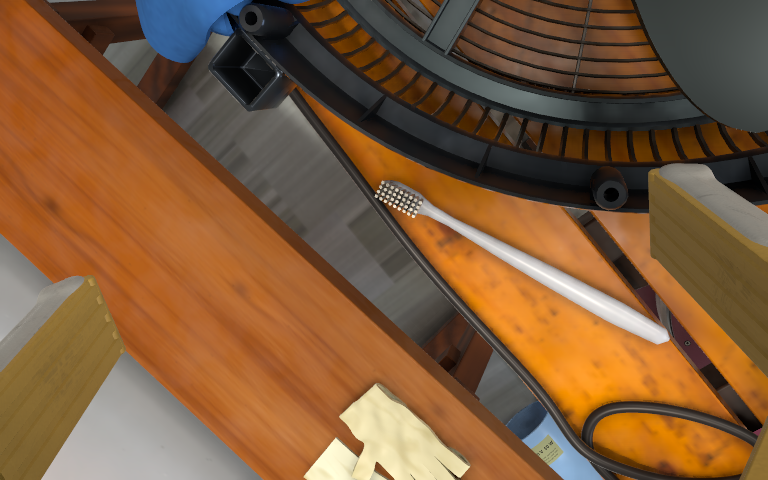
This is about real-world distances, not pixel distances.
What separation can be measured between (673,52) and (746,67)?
0.094 ft

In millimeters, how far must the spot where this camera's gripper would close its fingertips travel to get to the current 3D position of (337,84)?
161

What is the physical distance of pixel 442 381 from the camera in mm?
712

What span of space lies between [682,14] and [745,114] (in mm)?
44

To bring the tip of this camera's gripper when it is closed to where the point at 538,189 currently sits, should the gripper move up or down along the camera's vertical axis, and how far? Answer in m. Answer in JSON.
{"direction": "up", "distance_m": 0.028}

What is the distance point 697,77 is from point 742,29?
2.2 centimetres

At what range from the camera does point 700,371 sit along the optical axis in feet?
1.24

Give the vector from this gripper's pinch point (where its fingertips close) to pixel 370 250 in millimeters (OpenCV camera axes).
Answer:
(-21, 13, 1002)

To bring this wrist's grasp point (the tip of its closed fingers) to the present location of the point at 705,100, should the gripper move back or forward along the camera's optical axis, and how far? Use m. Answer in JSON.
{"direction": "forward", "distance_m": 0.062}

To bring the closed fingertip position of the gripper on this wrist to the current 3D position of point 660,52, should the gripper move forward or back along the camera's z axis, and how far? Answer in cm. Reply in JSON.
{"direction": "forward", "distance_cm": 5.5}

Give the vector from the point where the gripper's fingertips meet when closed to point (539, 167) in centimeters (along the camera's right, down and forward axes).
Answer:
(7.4, -3.9, 12.4)

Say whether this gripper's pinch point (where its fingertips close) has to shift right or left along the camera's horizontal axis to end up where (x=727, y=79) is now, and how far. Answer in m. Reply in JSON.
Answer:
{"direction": "right", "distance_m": 0.126}

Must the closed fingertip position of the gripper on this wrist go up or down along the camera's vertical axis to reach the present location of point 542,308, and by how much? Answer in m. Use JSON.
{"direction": "down", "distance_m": 0.034}

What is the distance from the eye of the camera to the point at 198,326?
0.77 metres

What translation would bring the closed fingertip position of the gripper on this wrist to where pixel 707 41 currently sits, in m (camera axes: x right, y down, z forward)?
(0.117, -0.076, 0.057)

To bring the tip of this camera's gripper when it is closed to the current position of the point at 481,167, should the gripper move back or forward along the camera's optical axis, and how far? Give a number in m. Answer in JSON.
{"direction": "forward", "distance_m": 0.115}

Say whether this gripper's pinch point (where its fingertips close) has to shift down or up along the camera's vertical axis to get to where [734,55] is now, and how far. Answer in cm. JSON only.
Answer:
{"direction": "up", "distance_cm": 7.2}

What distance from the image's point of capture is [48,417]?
0.14 metres

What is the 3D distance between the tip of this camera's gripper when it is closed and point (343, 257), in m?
1.02

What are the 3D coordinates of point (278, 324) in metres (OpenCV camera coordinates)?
(-0.120, 0.096, 0.739)
